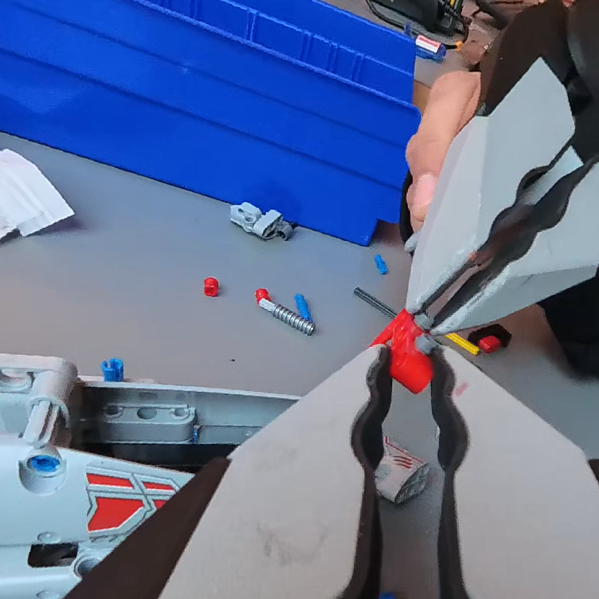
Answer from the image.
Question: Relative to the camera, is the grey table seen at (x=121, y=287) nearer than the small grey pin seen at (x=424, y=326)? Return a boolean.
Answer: false

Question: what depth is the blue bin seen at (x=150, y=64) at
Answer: 37.0 cm

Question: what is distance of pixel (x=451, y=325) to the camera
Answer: 15.1 cm

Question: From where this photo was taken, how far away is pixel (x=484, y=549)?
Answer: 6.9 cm

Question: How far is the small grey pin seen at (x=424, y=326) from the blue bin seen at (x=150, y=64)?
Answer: 27.8 cm

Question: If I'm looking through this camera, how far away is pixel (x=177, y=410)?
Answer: 15.8 cm

